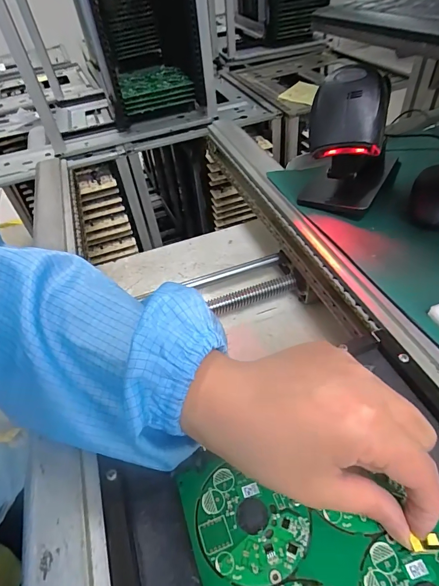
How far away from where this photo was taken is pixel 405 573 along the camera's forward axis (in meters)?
0.188

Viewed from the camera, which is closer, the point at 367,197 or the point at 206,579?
the point at 206,579

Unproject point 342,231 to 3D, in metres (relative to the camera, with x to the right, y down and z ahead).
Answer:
(0.132, -0.066, 0.378)

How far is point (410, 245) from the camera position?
0.358 meters

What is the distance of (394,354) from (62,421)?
238mm

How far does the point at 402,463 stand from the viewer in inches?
6.55

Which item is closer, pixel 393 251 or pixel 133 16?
pixel 393 251

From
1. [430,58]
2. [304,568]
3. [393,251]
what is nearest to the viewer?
[304,568]

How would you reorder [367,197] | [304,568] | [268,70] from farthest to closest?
[268,70] → [367,197] → [304,568]

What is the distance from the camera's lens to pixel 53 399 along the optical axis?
8.50 inches

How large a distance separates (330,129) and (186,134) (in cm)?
41.7

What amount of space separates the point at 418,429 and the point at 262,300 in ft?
0.973

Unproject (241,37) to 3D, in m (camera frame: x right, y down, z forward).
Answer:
(0.070, -0.824, 1.136)

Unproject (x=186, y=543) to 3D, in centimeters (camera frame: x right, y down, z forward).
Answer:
(-1.9, 14.7, 20.7)

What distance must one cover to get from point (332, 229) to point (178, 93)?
497 mm

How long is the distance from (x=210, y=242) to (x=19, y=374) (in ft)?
1.252

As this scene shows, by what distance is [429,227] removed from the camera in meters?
0.361

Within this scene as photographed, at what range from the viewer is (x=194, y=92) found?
69.6 centimetres

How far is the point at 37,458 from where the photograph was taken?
0.241m

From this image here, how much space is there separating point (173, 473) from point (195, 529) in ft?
0.117

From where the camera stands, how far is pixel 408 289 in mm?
311

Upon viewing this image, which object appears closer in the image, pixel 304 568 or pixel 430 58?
pixel 304 568

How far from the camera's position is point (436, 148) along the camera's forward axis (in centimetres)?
45.6
